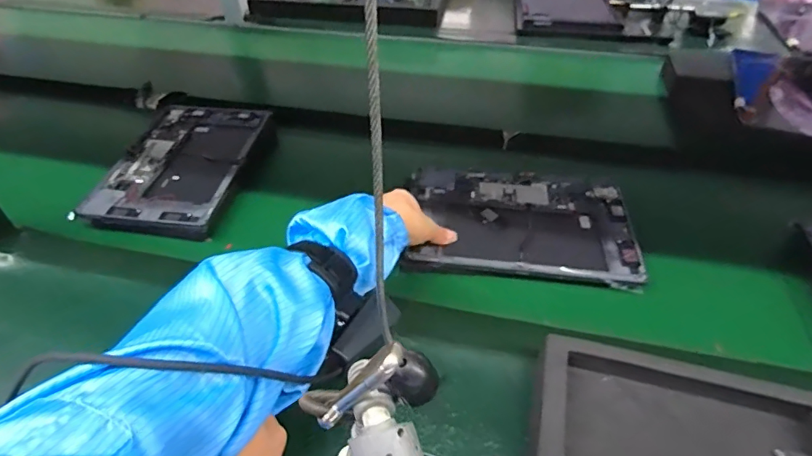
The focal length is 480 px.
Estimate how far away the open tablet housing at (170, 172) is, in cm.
66.5
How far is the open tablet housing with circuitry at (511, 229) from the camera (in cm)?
57.4
